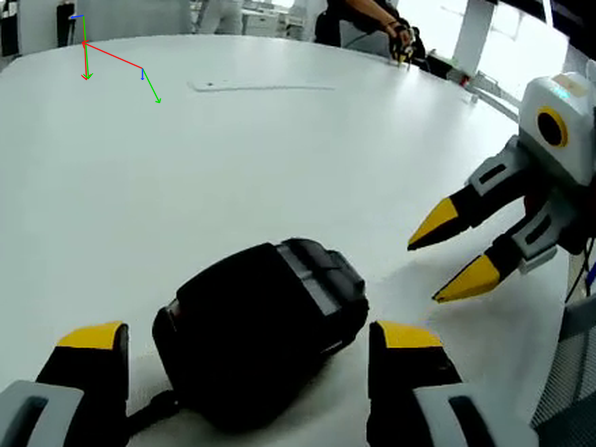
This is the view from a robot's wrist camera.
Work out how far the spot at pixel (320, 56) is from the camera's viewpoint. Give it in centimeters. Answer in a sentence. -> I'd estimate 86.8 centimeters.
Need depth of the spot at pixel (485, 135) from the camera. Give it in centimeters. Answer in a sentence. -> I'd estimate 71.6 centimeters.
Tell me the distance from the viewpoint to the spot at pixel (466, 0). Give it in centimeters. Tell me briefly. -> Around 343.3 centimeters.
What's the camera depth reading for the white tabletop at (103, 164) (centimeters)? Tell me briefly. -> Maybe 23.1 centimeters.
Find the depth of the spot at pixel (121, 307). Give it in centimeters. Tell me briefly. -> Roughly 14.7 centimeters from the viewpoint.
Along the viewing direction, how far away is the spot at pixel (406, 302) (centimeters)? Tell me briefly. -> Roughly 20.8 centimeters from the viewpoint.
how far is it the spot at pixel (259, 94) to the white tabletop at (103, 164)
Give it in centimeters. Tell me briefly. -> About 29.9 centimeters, straight-line.
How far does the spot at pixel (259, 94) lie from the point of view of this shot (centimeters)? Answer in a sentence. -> The camera is 44.8 centimeters from the spot at pixel (259, 94).
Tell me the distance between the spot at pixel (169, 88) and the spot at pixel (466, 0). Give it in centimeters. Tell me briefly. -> About 598.9 centimeters.
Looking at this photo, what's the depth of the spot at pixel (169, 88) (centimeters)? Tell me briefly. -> Somewhere near 39.5 centimeters.
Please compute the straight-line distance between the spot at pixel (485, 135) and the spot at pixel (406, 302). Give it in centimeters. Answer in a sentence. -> That's roughly 77.8 centimeters.
